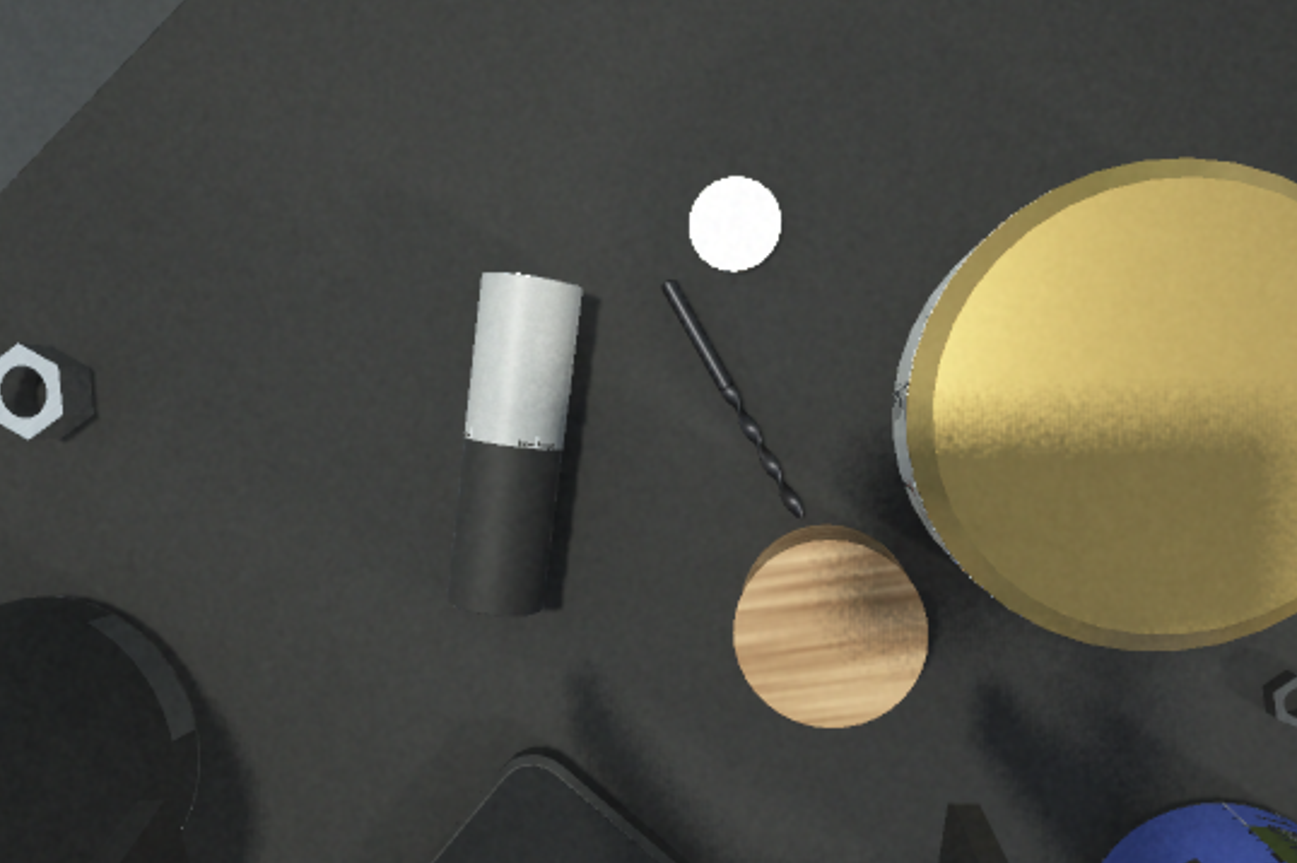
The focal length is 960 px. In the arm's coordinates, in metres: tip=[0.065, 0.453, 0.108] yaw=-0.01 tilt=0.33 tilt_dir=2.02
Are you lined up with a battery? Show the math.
Battery: at (512, 444)
Going straight down, the gripper lands at: (681, 626)
Gap right in the image ~ -0.032 m
Gap up in the image ~ 0.042 m
Image right, in the arm's axes = (cos(yaw), sin(yaw)) = (cos(-0.01), sin(-0.01)) = (1.000, -0.010)
Image up, in the arm's axes = (-sin(yaw), cos(yaw)) = (0.010, 1.000)
Move = gap right * image right + gap up * image up = -0.032 * (1.000, -0.010) + 0.042 * (0.010, 1.000) = (-0.032, 0.042) m
New position = tip + move = (0.065, 0.453) + (-0.032, 0.042) = (0.033, 0.495) m
Length of the move = sqrt((-0.032)**2 + 0.042**2) = 0.053 m
Lined up (within 0.02 m)? 0.053 >= 0.02, so no
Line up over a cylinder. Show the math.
Cylinder: at (830, 627)
Going straight down, the gripper lands at: (681, 626)
Gap right in the image ~ 0.032 m
Gap up in the image ~ 0.007 m
Image right, in the arm's axes = (cos(yaw), sin(yaw)) = (cos(-0.01), sin(-0.01)) = (1.000, -0.010)
Image up, in the arm's axes = (-sin(yaw), cos(yaw)) = (0.010, 1.000)
Move = gap right * image right + gap up * image up = 0.032 * (1.000, -0.010) + 0.007 * (0.010, 1.000) = (0.032, 0.007) m
New position = tip + move = (0.065, 0.453) + (0.032, 0.007) = (0.097, 0.460) m
Length of the move = sqrt(0.032**2 + 0.007**2) = 0.033 m
Lined up to begin with (within 0.02 m)? 0.033 >= 0.02, so no
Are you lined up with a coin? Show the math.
Coin: at (734, 225)
Going straight down, the gripper lands at: (681, 626)
Gap right in the image ~ 0.010 m
Gap up in the image ~ 0.087 m
Image right, in the arm's axes = (cos(yaw), sin(yaw)) = (cos(-0.01), sin(-0.01)) = (1.000, -0.010)
Image up, in the arm's axes = (-sin(yaw), cos(yaw)) = (0.010, 1.000)
Move = gap right * image right + gap up * image up = 0.010 * (1.000, -0.010) + 0.087 * (0.010, 1.000) = (0.011, 0.087) m
New position = tip + move = (0.065, 0.453) + (0.011, 0.087) = (0.076, 0.540) m
Length of the move = sqrt(0.011**2 + 0.087**2) = 0.088 m
Lined up (within 0.02 m)? 0.088 >= 0.02, so no
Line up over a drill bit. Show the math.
Drill bit: at (729, 391)
Going straight down, the gripper lands at: (681, 626)
Gap right in the image ~ 0.009 m
Gap up in the image ~ 0.052 m
Image right, in the arm's axes = (cos(yaw), sin(yaw)) = (cos(-0.01), sin(-0.01)) = (1.000, -0.010)
Image up, in the arm's axes = (-sin(yaw), cos(yaw)) = (0.010, 1.000)
Move = gap right * image right + gap up * image up = 0.009 * (1.000, -0.010) + 0.052 * (0.010, 1.000) = (0.010, 0.052) m
New position = tip + move = (0.065, 0.453) + (0.010, 0.052) = (0.075, 0.505) m
Length of the move = sqrt(0.010**2 + 0.052**2) = 0.053 m
Lined up to begin with (within 0.02 m)? 0.053 >= 0.02, so no
